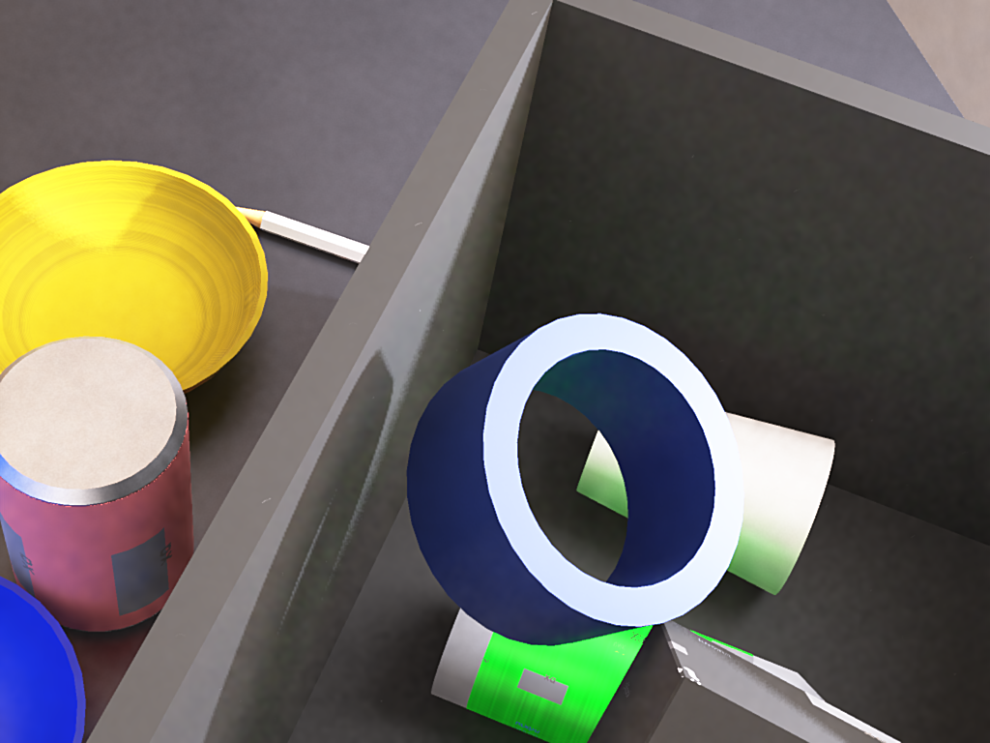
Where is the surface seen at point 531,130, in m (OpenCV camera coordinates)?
(0.014, -0.096, 0.611)

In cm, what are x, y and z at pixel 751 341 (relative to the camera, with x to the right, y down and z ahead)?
(11.1, -1.3, 65.9)

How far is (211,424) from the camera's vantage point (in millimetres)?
691

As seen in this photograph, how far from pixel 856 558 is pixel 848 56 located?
0.340 meters

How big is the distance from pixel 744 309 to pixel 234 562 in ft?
0.998

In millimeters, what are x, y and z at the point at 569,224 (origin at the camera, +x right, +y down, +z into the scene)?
(32, -62, 644)

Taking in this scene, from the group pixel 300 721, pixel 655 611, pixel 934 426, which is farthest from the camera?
pixel 934 426

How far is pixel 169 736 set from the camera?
0.397 metres

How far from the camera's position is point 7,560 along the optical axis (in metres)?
0.639

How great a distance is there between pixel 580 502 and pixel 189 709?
12.17 inches

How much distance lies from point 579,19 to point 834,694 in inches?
11.95

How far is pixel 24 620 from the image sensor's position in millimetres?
597

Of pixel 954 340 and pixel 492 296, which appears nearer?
pixel 954 340

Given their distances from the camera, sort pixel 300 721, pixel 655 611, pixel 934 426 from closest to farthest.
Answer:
pixel 655 611, pixel 300 721, pixel 934 426

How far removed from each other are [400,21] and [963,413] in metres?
0.394

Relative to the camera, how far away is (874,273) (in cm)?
60.4

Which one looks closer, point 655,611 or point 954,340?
point 655,611

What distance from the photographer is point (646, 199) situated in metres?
0.617

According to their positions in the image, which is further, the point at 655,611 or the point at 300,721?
the point at 300,721

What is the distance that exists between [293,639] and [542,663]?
0.339ft

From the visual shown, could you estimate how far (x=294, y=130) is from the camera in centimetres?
80.2

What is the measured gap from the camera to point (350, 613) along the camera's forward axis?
64.3cm

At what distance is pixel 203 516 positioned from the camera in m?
0.664
